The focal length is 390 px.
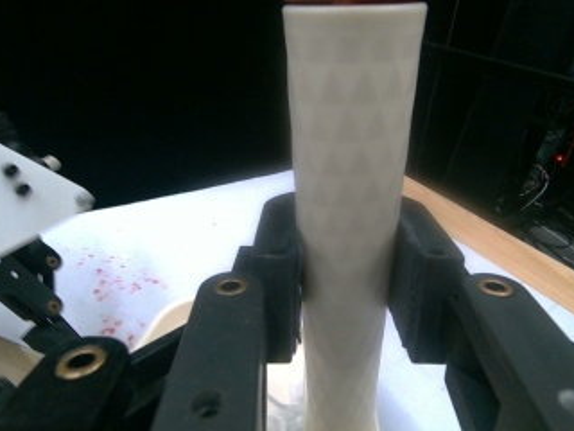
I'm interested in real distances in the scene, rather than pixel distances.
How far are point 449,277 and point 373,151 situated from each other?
0.029 m

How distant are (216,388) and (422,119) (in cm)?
136.4

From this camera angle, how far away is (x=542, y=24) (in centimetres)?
113.0

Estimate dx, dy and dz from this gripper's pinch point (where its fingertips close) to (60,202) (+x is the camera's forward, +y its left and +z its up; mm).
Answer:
(35, 98, 11)

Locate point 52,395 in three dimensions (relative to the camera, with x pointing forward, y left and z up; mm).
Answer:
(53, 31, -24)

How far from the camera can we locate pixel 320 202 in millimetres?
79

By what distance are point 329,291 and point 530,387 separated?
0.154 ft

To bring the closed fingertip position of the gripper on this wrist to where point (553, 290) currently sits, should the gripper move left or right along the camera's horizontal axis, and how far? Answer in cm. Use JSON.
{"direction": "right", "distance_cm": 23.4}

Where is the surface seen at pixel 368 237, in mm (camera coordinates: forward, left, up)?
(81, -17, -5)

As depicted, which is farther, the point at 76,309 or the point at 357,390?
the point at 76,309

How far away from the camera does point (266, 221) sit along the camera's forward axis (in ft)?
0.302

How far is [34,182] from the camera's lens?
13.9cm

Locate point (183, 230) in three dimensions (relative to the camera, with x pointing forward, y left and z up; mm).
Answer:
(363, 94, -14)

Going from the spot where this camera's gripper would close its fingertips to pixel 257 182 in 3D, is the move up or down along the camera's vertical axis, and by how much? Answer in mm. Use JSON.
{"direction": "up", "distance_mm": 45}

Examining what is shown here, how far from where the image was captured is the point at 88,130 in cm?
87.9

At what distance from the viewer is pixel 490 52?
1176 mm

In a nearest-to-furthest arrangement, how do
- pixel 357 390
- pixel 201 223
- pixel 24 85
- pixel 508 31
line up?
pixel 357 390, pixel 201 223, pixel 24 85, pixel 508 31

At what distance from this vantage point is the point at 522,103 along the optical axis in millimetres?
1187

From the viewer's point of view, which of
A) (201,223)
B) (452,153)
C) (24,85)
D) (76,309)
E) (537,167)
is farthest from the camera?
(537,167)

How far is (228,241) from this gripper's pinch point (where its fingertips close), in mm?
252

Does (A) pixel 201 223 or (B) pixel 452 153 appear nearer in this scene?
(A) pixel 201 223

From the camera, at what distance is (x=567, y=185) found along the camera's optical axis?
1629mm

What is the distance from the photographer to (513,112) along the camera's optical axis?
120.7 centimetres

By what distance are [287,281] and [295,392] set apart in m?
0.174

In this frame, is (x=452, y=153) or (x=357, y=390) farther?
(x=452, y=153)

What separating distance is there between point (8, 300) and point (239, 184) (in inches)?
11.02

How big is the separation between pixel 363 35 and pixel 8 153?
4.94 inches
